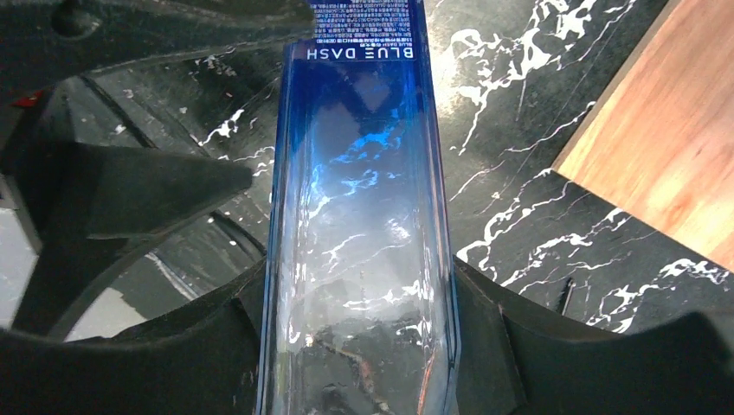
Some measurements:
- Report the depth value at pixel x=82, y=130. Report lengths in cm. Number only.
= 28.7
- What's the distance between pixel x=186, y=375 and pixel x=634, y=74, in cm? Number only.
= 33.0
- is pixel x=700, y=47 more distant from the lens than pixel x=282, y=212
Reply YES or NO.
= YES
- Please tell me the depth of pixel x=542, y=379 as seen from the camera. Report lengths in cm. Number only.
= 6.2
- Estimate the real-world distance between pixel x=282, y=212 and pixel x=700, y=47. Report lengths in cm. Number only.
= 32.3
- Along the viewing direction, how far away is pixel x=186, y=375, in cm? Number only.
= 6.7
